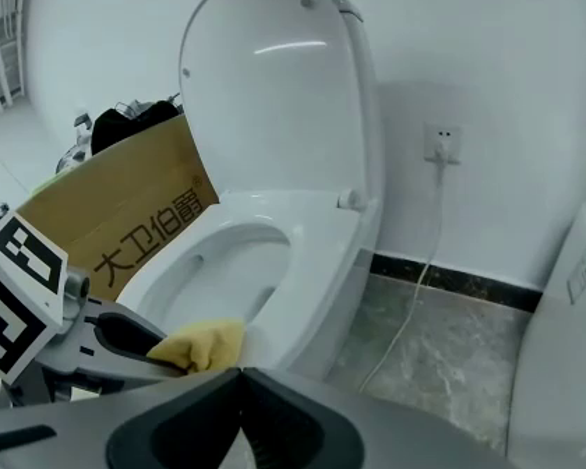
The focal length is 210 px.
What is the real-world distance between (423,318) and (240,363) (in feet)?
1.975

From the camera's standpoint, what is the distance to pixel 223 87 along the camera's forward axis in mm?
339

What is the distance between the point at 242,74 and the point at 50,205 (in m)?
0.431

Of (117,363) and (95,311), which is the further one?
(95,311)

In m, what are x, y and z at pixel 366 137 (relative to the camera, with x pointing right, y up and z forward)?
(0.106, 0.136, 0.295)

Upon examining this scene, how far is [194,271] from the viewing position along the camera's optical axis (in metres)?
0.423

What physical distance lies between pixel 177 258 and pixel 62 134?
2.800 metres

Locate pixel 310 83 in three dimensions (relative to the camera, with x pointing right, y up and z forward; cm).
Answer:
(3.3, 21.6, 28.2)

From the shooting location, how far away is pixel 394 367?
1.569 feet

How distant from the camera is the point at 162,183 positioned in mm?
460

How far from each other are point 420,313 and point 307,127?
59.0 cm

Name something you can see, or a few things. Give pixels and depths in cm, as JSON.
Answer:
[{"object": "seat", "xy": [313, 229], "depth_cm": 31.9}, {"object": "cloth", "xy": [197, 344], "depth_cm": 14.3}]

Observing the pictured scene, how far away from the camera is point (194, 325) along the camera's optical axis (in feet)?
0.534

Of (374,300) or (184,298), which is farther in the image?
(374,300)

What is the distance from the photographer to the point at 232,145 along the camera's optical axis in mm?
404

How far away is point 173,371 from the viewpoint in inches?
5.27

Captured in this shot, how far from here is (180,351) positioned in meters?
0.142
